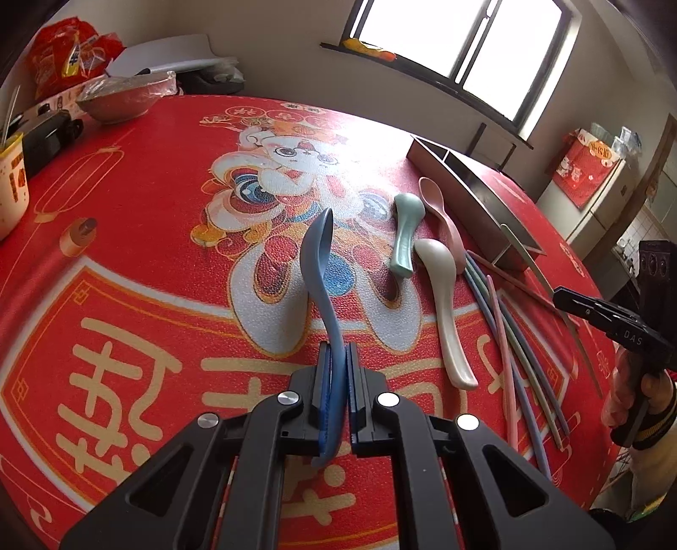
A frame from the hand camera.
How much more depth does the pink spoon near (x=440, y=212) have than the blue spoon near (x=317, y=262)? about 0.134 m
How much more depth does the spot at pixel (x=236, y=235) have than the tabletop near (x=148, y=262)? about 0.038 m
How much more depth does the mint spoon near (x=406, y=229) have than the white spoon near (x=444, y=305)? about 0.050 m
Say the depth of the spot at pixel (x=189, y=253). about 0.152 m
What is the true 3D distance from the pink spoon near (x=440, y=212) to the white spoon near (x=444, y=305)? about 0.134 m
